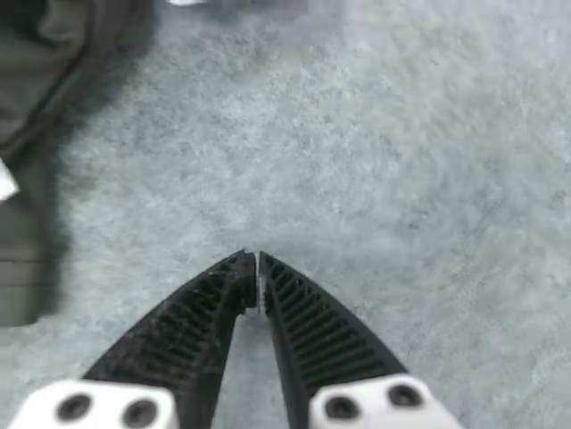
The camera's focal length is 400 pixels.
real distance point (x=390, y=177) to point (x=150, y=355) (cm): 9.6
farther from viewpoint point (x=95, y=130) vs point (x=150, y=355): point (x=95, y=130)
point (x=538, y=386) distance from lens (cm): 15.2
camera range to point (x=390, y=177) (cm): 14.2
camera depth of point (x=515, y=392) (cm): 15.0
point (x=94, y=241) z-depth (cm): 12.5
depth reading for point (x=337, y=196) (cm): 13.8
